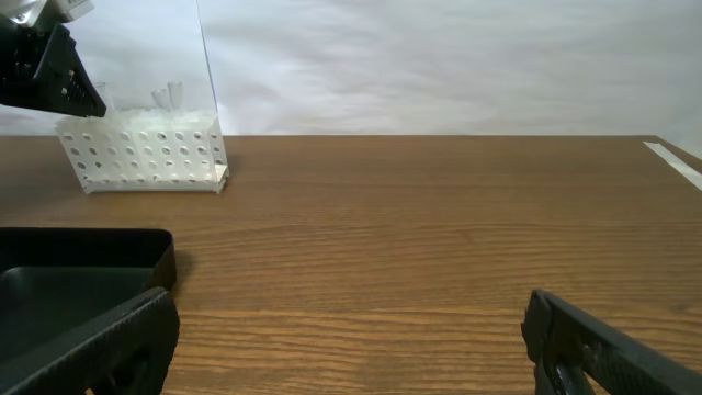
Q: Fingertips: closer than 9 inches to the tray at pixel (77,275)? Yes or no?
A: No.
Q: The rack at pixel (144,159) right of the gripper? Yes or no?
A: No.
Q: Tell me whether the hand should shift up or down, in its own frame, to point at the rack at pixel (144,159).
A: Down.
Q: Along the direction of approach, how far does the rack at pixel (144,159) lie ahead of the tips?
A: 13.5 inches.
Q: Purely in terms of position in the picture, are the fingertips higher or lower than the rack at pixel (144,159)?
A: Lower.
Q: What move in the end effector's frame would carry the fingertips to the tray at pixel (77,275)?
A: Left by 10.4 inches, down by 6.0 inches, forward by 7.4 inches.
